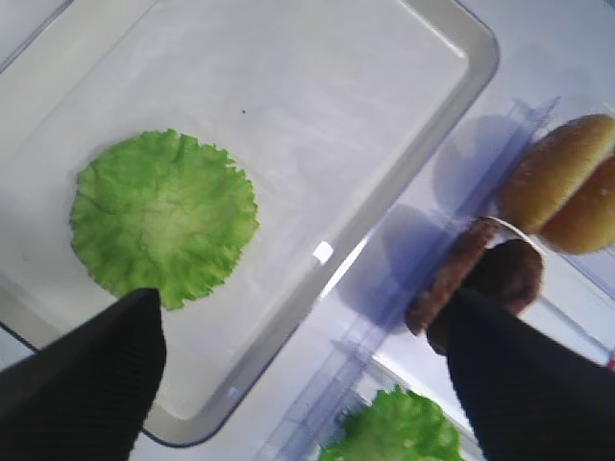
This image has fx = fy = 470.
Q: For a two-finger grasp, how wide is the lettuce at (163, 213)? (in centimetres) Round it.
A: 11 centimetres.
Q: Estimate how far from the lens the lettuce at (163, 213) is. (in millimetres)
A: 305 millimetres.
